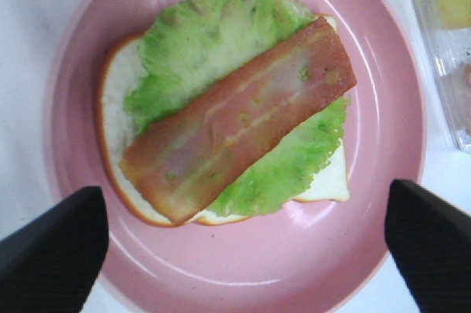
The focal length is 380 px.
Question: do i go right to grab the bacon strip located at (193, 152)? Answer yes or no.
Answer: No.

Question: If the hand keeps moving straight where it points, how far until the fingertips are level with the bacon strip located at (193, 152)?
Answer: Around 2.2 inches.

